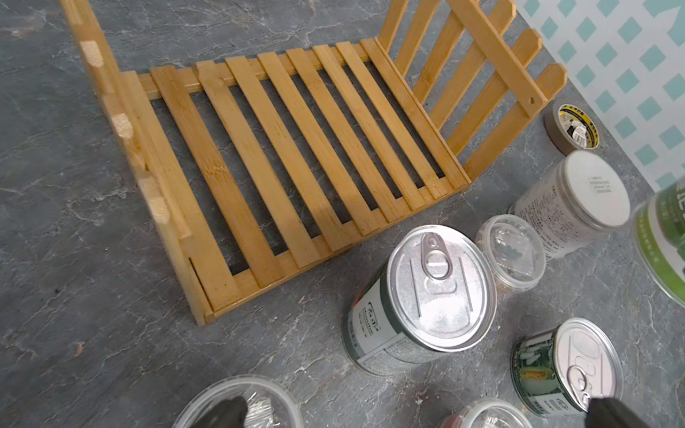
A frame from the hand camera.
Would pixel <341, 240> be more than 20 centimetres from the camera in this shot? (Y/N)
Y
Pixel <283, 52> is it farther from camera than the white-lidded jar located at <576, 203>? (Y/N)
Y
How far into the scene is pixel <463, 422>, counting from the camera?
23.3 centimetres
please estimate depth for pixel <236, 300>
27.9 centimetres
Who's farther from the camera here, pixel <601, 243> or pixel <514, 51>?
pixel <601, 243>
